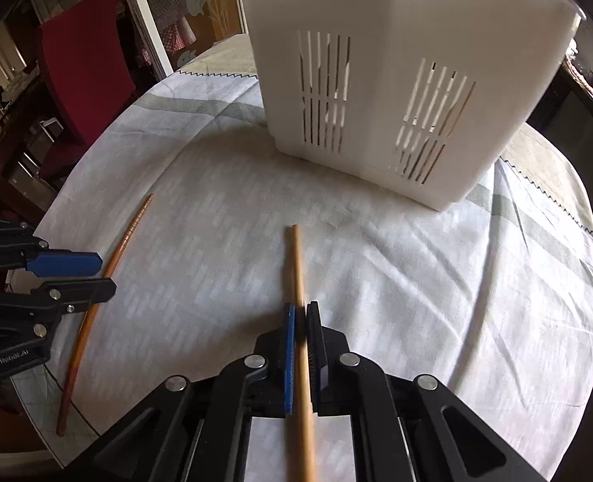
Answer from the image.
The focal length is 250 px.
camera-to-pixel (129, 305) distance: 134 mm
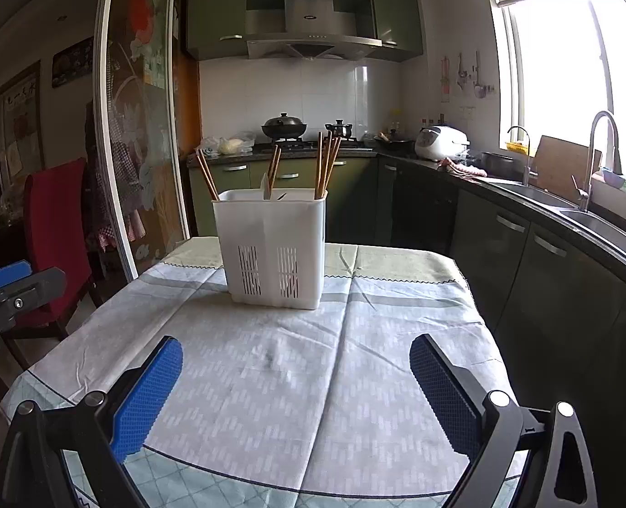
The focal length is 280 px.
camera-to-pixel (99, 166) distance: 687 mm
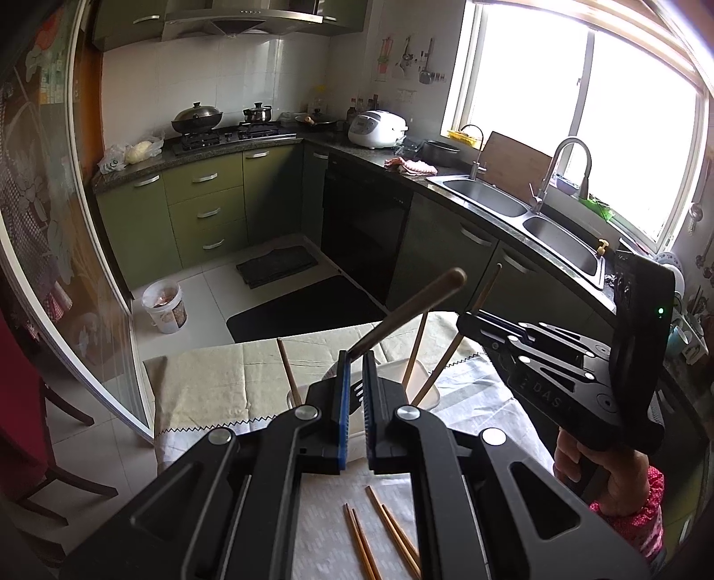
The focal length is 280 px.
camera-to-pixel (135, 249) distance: 1191 mm
